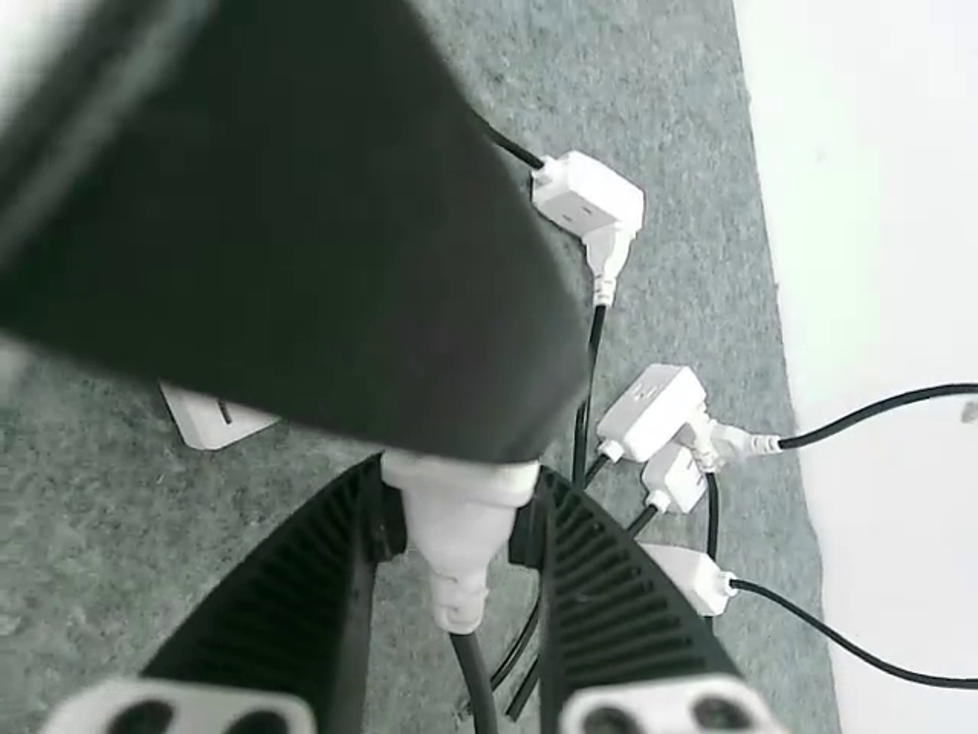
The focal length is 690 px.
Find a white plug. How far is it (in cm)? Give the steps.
Pixel: (674, 480)
Edges: (651, 503), (694, 460)
Span in pixels = √((694 - 651)² + (503 - 460)²) = 61 px
Physical span ≈ 3.1 cm
Depth = focal length × physical span / span in pixels = 690 × 3.1 / 61 = 35.1 cm
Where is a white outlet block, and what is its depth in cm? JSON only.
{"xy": [211, 424], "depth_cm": 20.1}
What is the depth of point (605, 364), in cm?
34.3
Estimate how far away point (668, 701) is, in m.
0.076
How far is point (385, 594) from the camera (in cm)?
25.6
